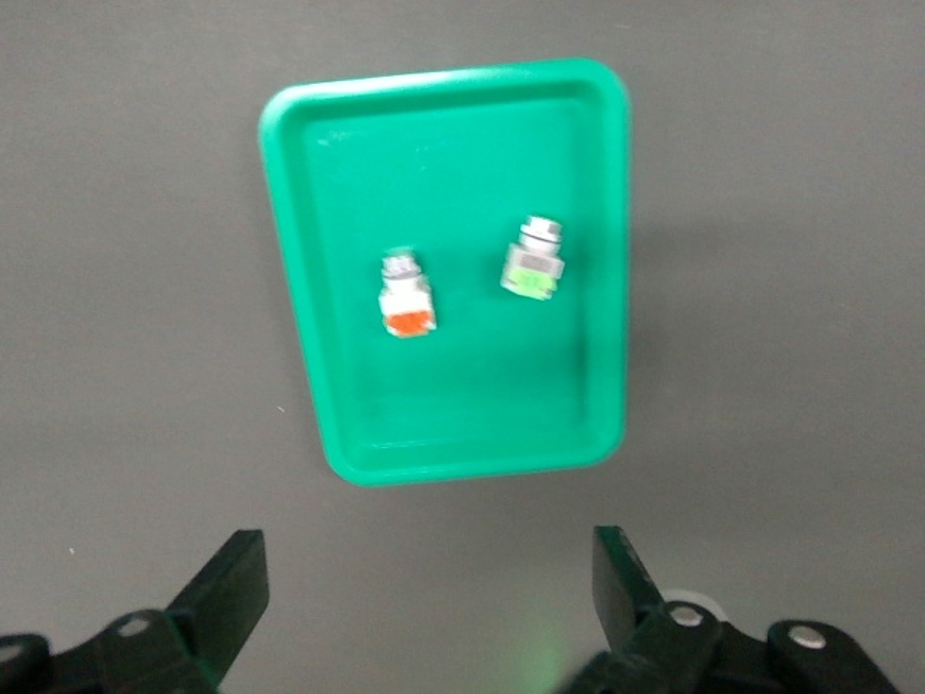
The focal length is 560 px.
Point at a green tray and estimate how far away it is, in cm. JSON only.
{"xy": [428, 162], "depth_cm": 43.1}
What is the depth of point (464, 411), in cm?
51.1
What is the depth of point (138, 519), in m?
0.543
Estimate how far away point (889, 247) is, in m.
0.471
